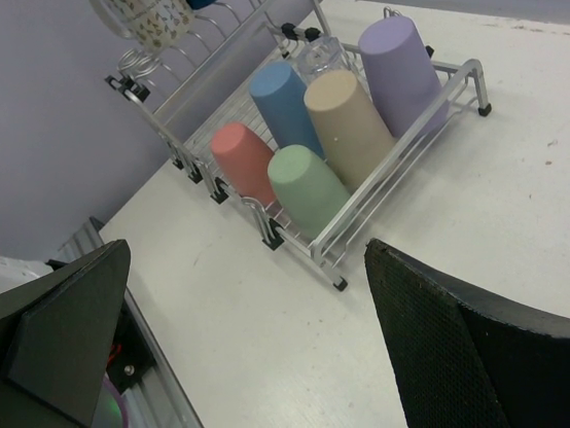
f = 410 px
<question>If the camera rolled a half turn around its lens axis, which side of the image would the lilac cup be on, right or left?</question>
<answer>left</answer>
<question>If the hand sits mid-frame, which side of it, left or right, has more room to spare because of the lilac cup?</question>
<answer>left</answer>
